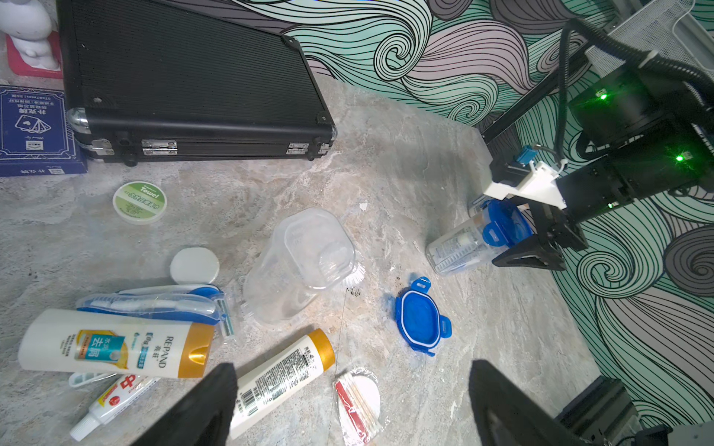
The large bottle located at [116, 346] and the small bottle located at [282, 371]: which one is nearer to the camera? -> the large bottle
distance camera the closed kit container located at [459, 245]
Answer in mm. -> 406 millimetres
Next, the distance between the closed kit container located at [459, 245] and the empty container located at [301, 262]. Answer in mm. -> 299 millimetres
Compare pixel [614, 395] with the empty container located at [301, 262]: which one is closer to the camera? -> the empty container located at [301, 262]
